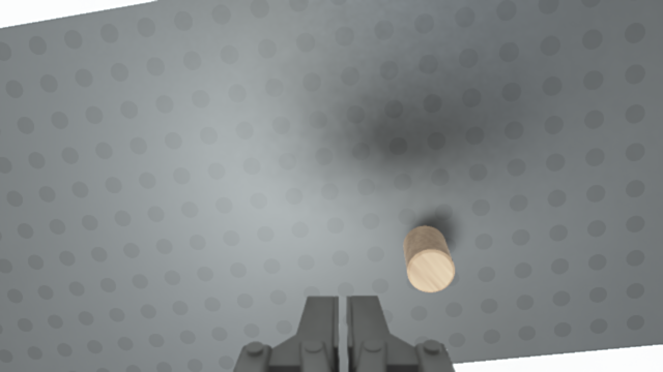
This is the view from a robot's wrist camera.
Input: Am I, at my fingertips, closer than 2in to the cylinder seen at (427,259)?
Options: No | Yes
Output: No
